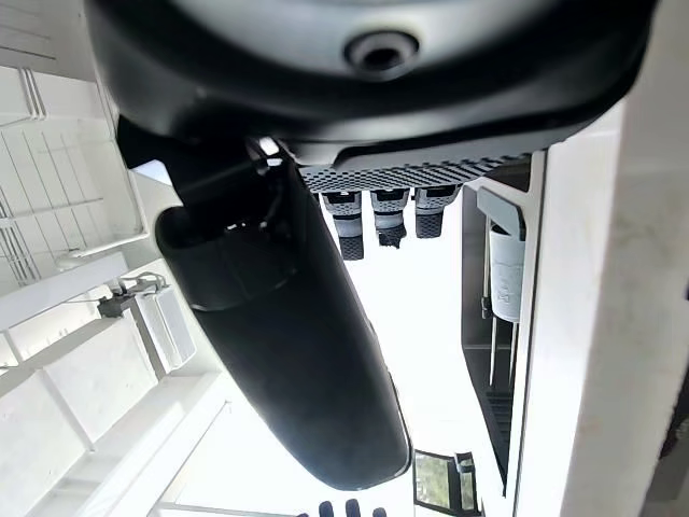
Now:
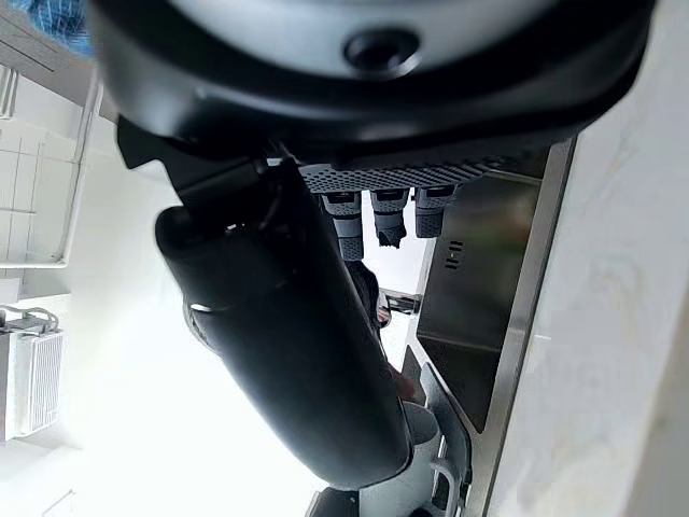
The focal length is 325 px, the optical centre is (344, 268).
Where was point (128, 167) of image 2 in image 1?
on the gripper
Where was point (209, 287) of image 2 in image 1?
on the gripper
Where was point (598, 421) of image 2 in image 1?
hidden
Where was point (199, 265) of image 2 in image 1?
on the gripper
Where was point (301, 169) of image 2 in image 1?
on the gripper
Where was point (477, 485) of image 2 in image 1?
[533, 234]
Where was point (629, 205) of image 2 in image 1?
out of view
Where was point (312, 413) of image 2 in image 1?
on the gripper
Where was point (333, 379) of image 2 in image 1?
on the gripper
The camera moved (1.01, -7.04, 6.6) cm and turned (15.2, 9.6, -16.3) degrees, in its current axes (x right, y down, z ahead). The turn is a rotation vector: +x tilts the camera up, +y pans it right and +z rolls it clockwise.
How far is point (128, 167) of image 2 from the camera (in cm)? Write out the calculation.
Same point in image 1: it moves with the camera, so can't triangulate
Depth by eye ≈ 5.7 cm
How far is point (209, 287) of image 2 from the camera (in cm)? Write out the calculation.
Same point in image 1: it moves with the camera, so can't triangulate
Depth by eye ≈ 5.8 cm
